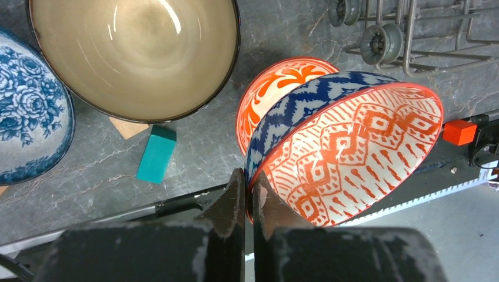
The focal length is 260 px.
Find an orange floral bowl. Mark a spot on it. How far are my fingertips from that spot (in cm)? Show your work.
Where the fingertips would meet: at (250, 173), depth ≈ 14.9 cm
Orange floral bowl: at (271, 88), depth ≈ 20.1 cm
Forward = object depth - fingertip depth = 20.1 - 14.9 = 5.2 cm
Right of the fingertips ≈ 1.6 cm
Down from the fingertips ≈ -6.1 cm
Straight-line distance = √(forward² + right² + down²) = √(5.2² + 1.6² + (-6.1)²) = 8.2 cm
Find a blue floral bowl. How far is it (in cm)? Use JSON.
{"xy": [30, 117], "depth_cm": 21.6}
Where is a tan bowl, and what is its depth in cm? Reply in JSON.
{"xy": [135, 53], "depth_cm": 21.6}
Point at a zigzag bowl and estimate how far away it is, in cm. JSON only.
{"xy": [353, 159], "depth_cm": 18.1}
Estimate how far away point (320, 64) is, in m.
0.206
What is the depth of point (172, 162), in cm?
27.7
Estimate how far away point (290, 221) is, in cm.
7.7
